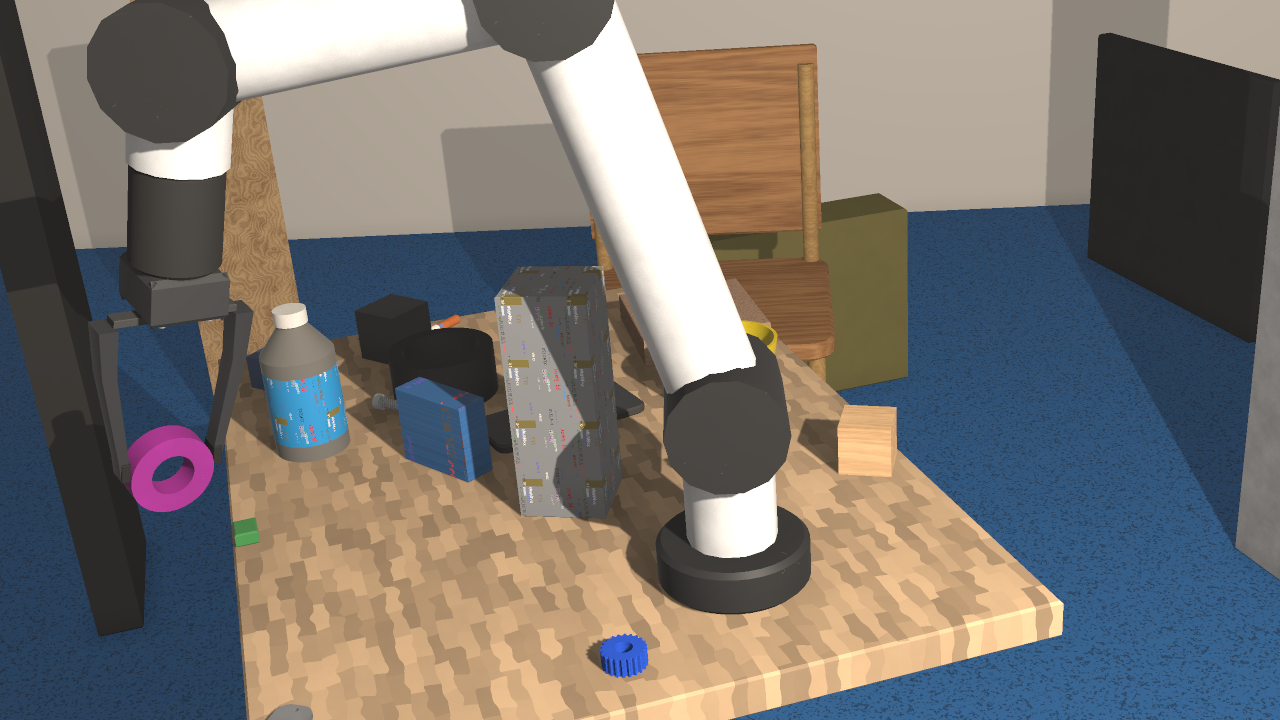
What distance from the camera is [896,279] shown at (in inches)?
123.37

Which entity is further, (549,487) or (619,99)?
(549,487)

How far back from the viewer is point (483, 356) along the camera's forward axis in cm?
139.5

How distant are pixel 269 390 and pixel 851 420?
1.699ft

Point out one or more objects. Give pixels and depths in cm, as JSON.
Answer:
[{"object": "bolt", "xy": [384, 402], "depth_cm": 140.0}, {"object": "block", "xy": [867, 440], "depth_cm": 120.0}]

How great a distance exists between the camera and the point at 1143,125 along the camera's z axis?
11.457 feet

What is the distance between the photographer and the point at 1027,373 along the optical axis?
10.529ft

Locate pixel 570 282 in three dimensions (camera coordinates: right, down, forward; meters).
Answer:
(-0.054, -0.061, 1.135)

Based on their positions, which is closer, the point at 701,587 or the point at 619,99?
the point at 619,99

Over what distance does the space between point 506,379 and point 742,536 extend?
0.237m

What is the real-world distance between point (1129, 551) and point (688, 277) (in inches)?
70.66

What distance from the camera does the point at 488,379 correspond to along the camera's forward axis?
140.7cm

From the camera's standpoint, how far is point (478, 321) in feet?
5.273

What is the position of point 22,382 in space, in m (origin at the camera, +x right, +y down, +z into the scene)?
(-1.539, 0.056, 3.606)

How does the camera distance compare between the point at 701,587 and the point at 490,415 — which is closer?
the point at 701,587

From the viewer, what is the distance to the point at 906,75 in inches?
163.26

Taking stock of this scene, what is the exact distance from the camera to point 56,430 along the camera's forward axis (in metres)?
2.355

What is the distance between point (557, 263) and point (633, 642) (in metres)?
3.173
